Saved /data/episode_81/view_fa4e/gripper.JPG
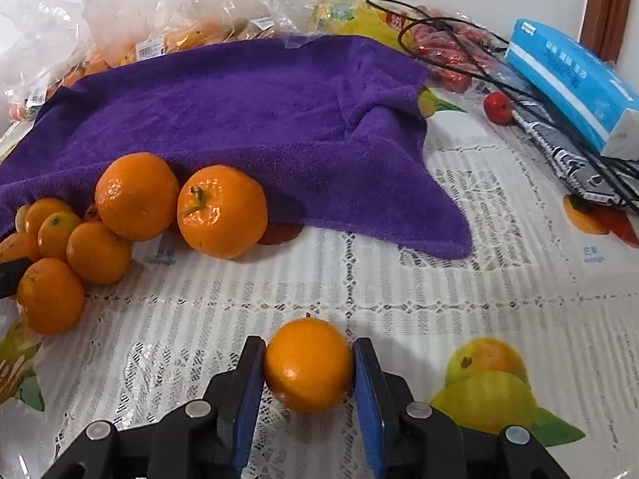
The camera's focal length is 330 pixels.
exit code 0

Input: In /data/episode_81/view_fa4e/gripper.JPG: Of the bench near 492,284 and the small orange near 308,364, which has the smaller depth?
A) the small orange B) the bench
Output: A) the small orange
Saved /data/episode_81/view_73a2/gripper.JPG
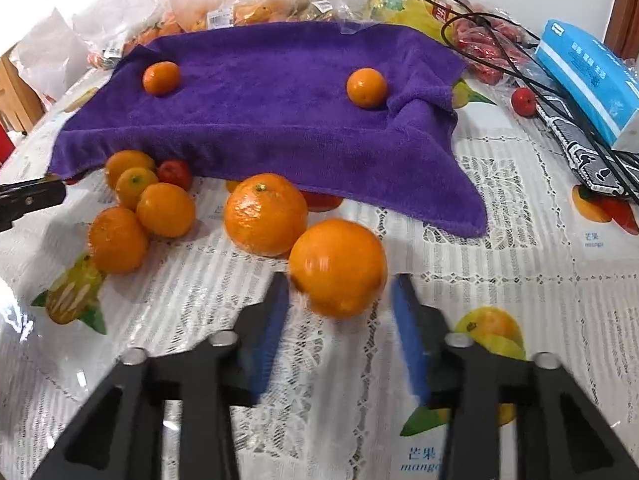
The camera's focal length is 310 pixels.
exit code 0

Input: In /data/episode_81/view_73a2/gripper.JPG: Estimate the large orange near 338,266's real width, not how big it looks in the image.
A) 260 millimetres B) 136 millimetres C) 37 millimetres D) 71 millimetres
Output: C) 37 millimetres
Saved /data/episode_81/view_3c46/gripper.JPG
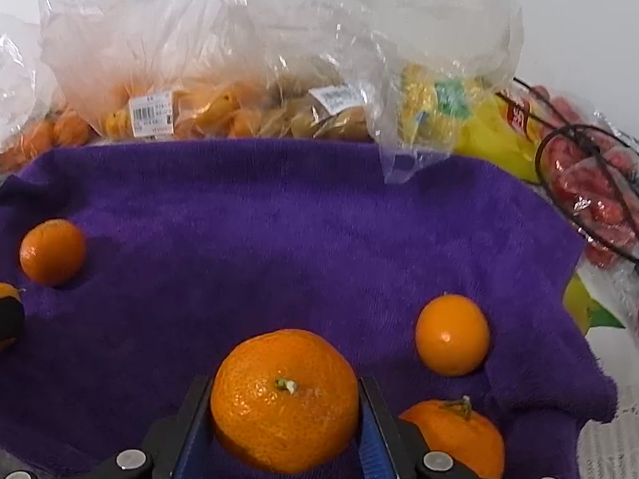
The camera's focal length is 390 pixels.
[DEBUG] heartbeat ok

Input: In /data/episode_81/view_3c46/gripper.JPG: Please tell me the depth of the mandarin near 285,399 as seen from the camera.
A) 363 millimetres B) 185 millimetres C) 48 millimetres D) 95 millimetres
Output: D) 95 millimetres
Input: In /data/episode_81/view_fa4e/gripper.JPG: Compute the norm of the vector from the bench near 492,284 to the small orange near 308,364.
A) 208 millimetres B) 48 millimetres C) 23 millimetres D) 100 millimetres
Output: D) 100 millimetres
